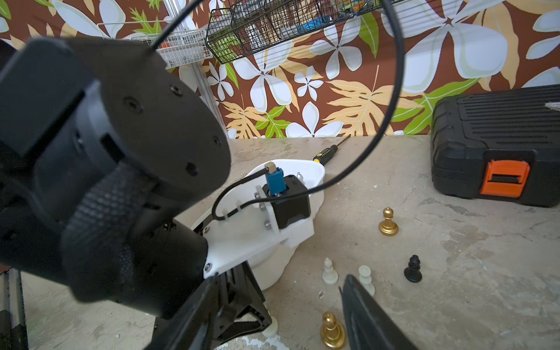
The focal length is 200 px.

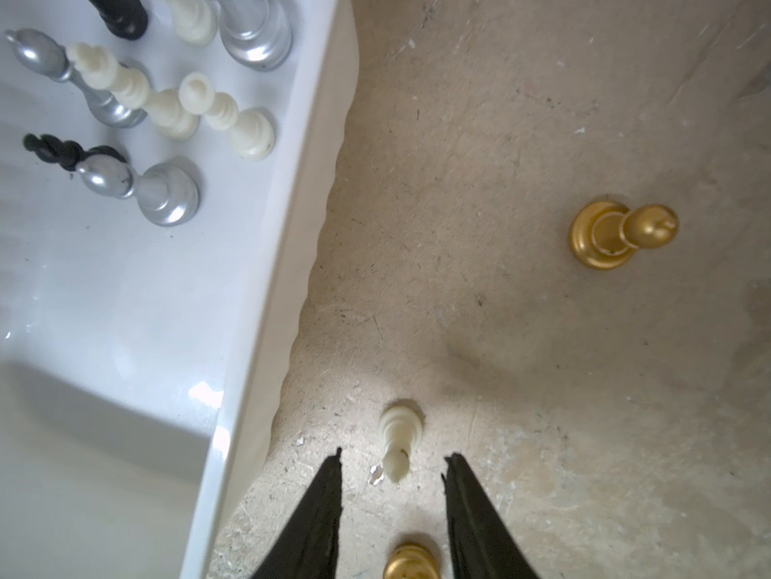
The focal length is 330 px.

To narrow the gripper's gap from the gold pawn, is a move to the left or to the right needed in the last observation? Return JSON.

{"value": "right"}

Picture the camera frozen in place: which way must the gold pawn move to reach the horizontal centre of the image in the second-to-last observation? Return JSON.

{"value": "left"}

